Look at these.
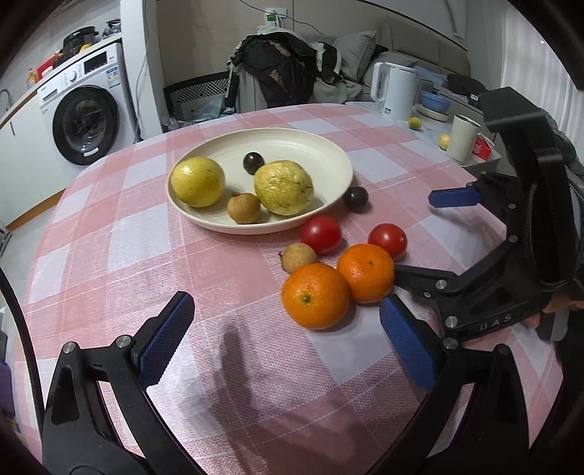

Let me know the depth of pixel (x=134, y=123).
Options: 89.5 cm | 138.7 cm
138.7 cm
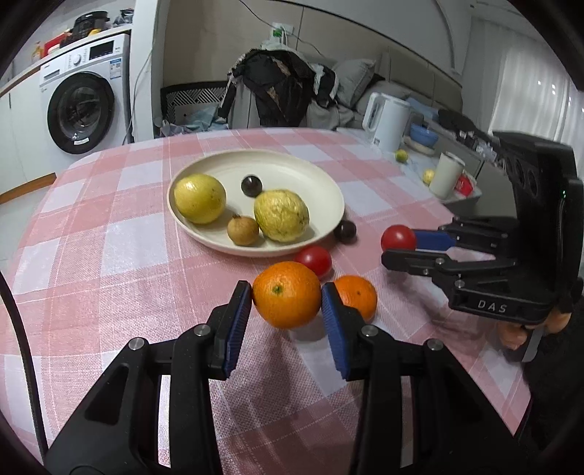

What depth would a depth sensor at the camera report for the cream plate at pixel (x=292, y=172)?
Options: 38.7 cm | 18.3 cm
38.7 cm
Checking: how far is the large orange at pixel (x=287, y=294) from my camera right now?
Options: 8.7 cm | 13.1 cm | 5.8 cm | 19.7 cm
13.1 cm
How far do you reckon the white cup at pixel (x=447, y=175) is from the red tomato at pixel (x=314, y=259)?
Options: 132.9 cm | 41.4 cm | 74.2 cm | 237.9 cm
74.2 cm
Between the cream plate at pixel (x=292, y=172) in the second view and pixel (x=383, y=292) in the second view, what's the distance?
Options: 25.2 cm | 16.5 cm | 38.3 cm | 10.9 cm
25.2 cm
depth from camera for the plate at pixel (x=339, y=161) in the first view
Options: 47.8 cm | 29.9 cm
29.9 cm
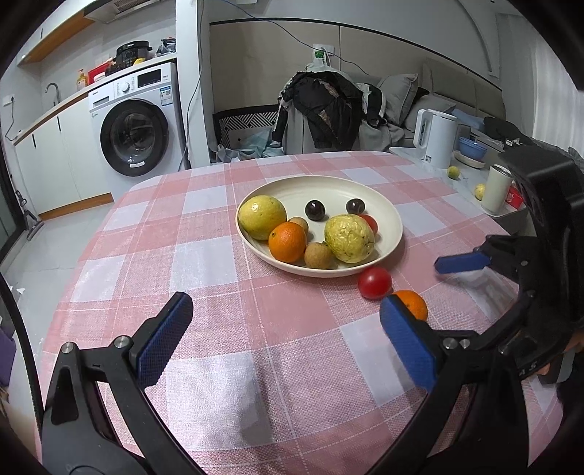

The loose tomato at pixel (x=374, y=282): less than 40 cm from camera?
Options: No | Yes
Yes
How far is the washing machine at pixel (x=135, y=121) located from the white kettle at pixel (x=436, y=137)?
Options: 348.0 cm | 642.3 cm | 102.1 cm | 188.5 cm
188.5 cm
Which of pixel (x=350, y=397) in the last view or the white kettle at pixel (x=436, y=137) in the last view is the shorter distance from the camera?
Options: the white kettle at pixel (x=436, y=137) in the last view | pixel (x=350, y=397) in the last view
pixel (x=350, y=397) in the last view
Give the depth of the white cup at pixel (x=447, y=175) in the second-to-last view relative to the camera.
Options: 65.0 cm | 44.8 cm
65.0 cm
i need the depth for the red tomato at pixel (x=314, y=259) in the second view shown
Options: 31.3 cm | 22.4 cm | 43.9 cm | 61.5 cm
22.4 cm
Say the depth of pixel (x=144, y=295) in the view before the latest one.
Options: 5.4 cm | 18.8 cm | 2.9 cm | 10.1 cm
18.8 cm
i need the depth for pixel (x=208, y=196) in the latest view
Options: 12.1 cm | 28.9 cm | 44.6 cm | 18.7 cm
44.6 cm
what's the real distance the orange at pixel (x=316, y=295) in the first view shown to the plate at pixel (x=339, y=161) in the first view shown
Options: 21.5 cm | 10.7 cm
21.5 cm
